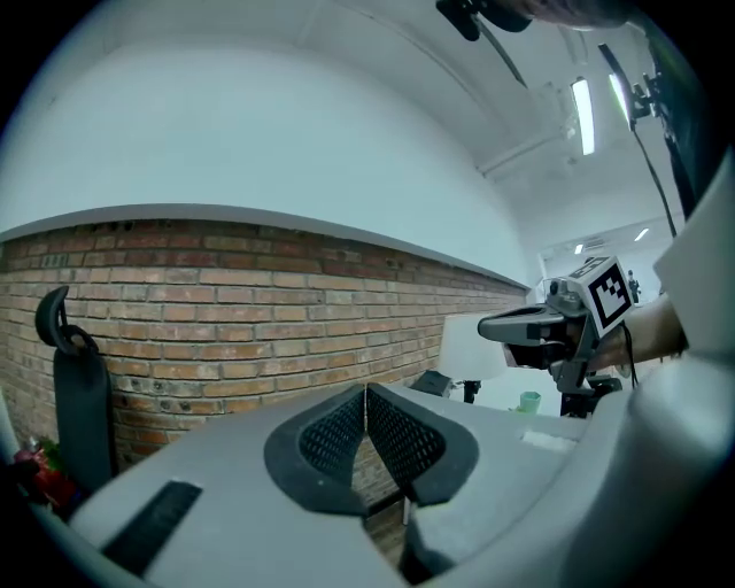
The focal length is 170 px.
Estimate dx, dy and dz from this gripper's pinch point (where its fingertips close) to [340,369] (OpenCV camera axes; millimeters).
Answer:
(-108, 228, 528)

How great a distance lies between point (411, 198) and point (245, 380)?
1026 mm

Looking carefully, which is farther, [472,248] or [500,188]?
[500,188]

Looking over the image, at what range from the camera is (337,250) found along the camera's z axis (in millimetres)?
695

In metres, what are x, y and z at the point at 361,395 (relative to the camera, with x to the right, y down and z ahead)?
(-0.003, 0.060, 0.096)

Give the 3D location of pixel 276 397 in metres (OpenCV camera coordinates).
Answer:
(-0.304, 0.343, 0.501)

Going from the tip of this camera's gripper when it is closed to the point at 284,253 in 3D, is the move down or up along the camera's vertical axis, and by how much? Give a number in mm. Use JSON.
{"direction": "up", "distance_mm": 209}

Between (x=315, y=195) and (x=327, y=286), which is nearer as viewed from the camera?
(x=315, y=195)

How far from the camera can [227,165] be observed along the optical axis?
36.9 cm

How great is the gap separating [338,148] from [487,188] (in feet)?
6.530

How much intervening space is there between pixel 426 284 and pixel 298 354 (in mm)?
753

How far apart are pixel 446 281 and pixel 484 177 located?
70.15 inches

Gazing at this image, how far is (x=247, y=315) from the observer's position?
1.628 feet

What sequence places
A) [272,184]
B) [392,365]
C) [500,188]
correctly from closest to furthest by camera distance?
[272,184] < [392,365] < [500,188]

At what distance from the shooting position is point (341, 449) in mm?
78

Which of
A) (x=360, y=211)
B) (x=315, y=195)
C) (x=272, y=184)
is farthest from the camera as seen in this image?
(x=360, y=211)

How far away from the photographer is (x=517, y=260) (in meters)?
1.856

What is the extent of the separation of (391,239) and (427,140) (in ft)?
3.585

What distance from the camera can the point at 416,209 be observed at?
783 mm

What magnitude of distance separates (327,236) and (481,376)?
71.1cm

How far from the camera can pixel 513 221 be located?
221.9cm

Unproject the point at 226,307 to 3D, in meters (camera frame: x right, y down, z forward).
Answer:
(-0.441, 0.034, 0.464)

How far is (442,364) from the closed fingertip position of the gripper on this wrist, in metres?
0.449

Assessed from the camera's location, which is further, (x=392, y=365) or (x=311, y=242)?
(x=392, y=365)

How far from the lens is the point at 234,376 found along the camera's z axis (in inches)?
17.59

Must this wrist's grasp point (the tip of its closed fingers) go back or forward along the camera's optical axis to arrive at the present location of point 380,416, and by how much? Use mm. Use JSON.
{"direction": "back", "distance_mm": 21}

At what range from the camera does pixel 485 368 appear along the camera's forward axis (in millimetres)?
390
